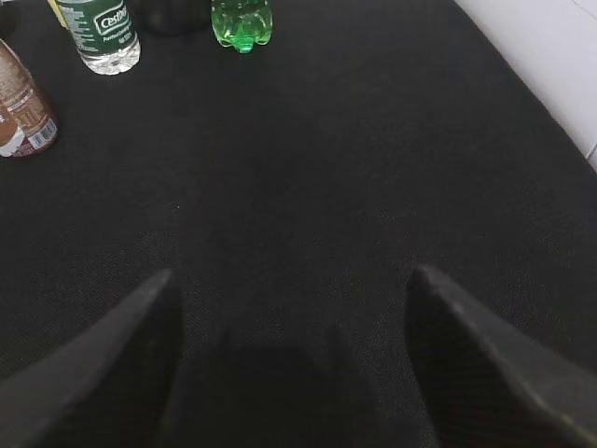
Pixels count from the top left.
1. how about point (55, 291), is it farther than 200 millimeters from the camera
yes
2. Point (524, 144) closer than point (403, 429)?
no
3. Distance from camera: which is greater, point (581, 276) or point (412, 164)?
point (412, 164)
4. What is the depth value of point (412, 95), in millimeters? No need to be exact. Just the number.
401
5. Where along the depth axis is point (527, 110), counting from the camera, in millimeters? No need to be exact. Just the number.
387
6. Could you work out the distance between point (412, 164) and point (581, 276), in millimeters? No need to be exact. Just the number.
136
